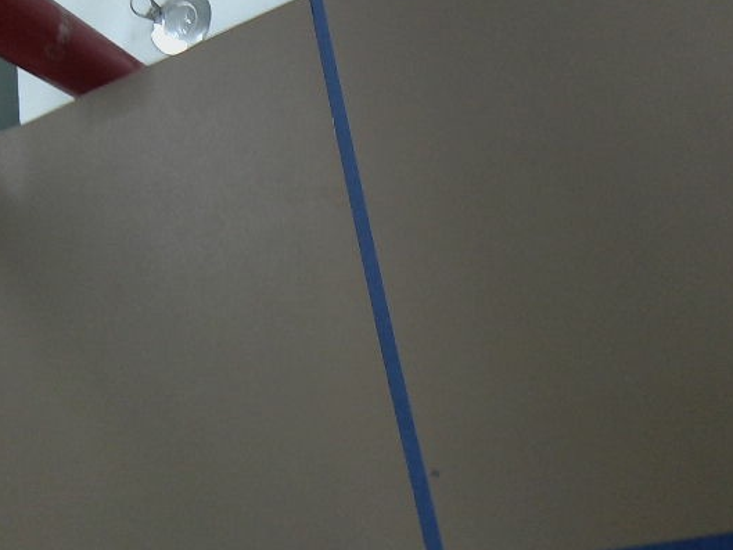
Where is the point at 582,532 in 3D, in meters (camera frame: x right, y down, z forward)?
(0.113, 0.135, 0.332)

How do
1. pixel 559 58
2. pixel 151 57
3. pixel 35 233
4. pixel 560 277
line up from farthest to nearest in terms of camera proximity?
pixel 151 57 → pixel 35 233 → pixel 559 58 → pixel 560 277

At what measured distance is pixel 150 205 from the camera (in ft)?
1.56

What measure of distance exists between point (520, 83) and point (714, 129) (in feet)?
0.36

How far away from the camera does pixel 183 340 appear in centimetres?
44.5

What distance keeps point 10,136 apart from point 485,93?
40.0cm

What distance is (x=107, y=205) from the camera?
1.614ft

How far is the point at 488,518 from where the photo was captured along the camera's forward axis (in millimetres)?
350

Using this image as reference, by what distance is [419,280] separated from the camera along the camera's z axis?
390 millimetres

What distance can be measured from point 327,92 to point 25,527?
380mm

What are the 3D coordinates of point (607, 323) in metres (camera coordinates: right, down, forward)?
(0.130, 0.026, 0.346)

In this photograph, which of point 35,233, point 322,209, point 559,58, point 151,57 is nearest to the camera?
point 559,58

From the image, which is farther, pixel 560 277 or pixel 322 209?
pixel 322 209

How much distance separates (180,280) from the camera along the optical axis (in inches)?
17.88

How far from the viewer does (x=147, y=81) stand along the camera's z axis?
0.50m

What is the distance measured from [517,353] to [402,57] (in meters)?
0.21

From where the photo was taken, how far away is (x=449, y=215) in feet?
1.28

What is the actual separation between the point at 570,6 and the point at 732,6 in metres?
0.09

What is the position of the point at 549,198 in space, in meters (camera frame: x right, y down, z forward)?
(0.105, -0.044, 0.370)

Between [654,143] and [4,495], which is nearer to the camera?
[654,143]

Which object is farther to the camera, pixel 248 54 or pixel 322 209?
pixel 248 54

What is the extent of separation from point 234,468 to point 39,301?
217 mm

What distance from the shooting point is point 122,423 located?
451 millimetres
